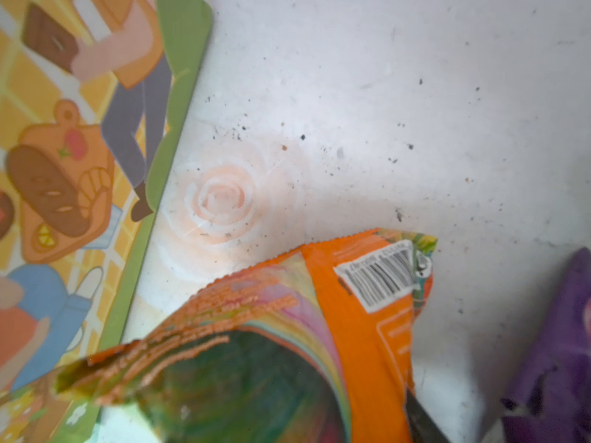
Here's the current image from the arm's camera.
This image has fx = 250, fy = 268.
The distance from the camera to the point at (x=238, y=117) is 128 mm.
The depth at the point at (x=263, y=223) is 125 mm.
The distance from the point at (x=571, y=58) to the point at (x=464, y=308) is 118 mm.
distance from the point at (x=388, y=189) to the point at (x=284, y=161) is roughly 52 mm
